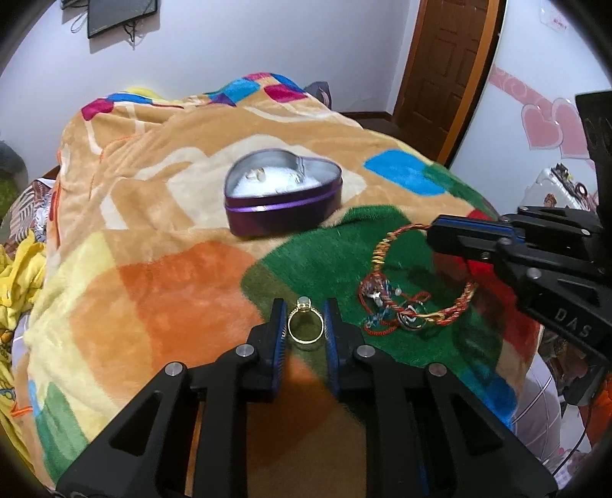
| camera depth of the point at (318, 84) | 121.4 centimeters |
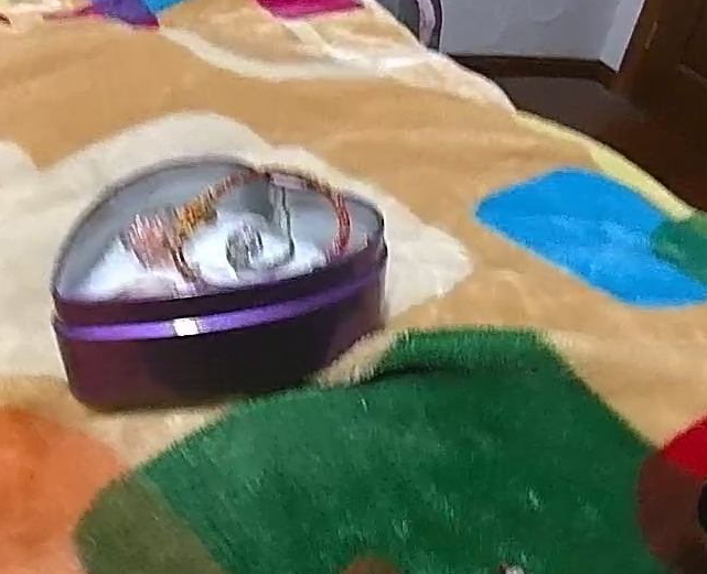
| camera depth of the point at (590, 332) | 21.7 centimeters |
